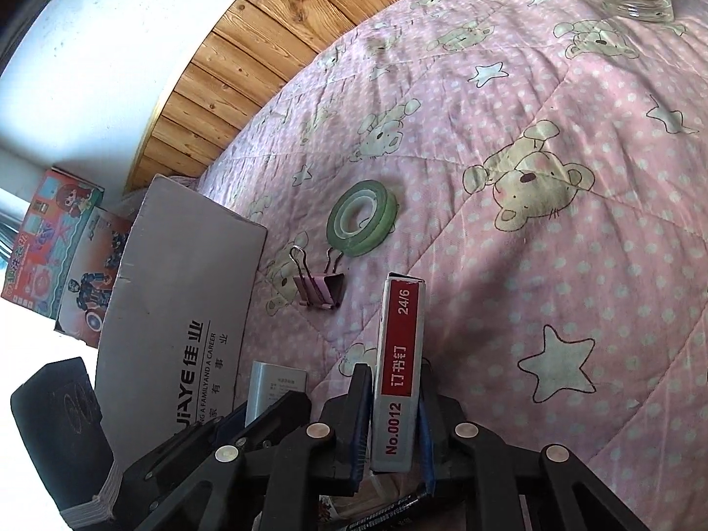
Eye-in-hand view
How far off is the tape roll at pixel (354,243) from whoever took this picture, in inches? I'd estimate 6.7 inches.
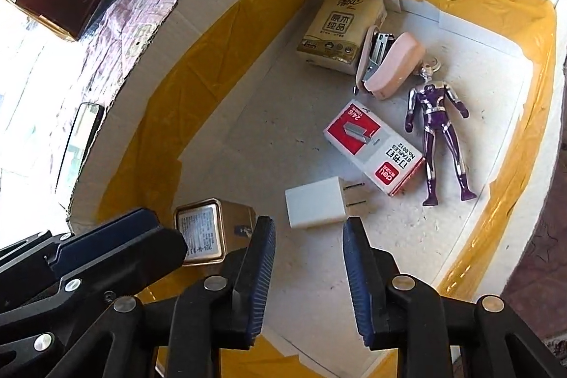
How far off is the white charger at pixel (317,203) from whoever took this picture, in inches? I'd estimate 8.3 inches.
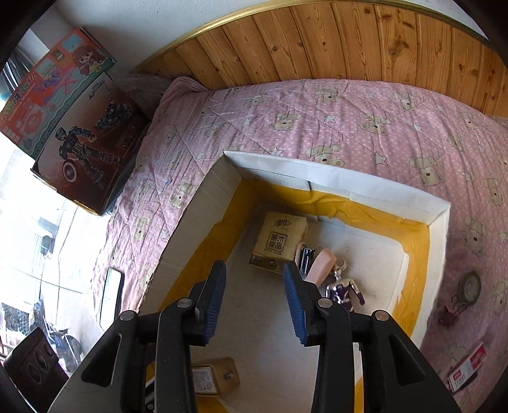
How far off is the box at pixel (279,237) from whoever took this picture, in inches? I'd estimate 9.3 inches.
